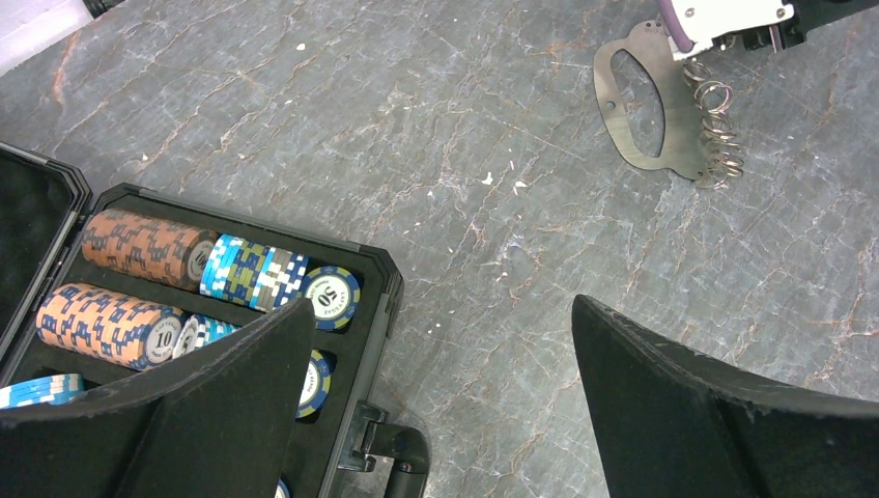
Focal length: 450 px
**Question:** How far ahead, along the approach direction, is the black case @ (50, 206) from the gripper fingers in millimeters? No need to be exact.
**Answer:** About 131 millimetres.

**Question:** lateral delta fingertips to the black case @ (50, 206)
Measure in millimeters. No need to be exact.
**Answer:** Left: 260 millimetres.

